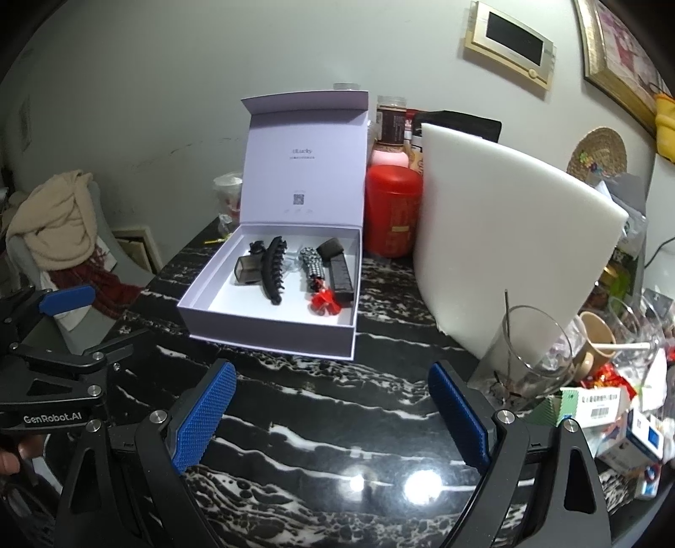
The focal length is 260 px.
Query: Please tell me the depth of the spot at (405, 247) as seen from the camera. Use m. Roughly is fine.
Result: About 0.45m.
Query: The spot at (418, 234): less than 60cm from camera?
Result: Yes.
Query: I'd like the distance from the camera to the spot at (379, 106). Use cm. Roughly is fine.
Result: Its depth is about 40cm.
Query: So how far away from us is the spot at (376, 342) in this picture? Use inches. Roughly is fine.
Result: Approximately 13in.
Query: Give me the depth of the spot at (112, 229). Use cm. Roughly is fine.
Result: Estimated at 86cm.
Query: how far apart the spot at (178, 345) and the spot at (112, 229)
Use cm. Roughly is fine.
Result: About 104cm, straight-line.
